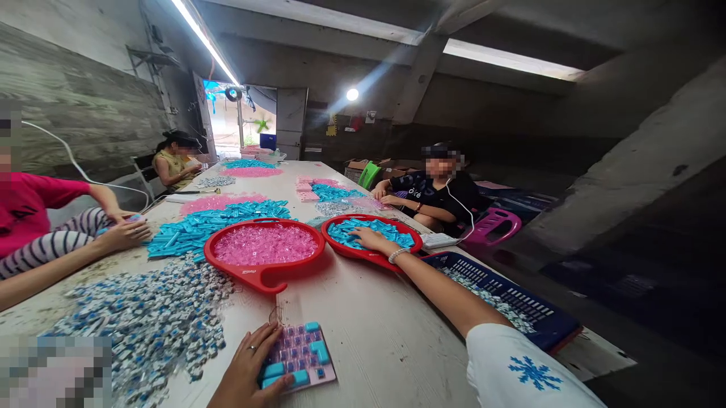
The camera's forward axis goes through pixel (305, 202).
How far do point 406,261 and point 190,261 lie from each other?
0.576 m

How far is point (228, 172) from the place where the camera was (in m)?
1.565

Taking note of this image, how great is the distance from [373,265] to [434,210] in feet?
1.905

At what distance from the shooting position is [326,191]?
116.7 cm

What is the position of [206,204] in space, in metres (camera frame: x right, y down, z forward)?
(-0.485, 0.010, 0.862)

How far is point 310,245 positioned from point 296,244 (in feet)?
0.156

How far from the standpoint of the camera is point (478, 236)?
62.71 inches

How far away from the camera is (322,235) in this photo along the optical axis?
57.6cm

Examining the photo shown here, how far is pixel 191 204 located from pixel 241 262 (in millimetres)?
610

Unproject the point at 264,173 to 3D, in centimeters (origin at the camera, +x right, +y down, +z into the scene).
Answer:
(-37.3, -34.5, 157.7)

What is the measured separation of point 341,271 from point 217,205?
672mm

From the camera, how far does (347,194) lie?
1.153 metres

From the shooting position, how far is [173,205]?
3.003ft

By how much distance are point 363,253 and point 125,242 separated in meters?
0.723

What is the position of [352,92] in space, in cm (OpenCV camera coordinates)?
(85.4, -266.3, 320.4)

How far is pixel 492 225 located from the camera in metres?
1.711

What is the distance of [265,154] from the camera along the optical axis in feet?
7.401

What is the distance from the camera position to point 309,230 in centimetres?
60.6
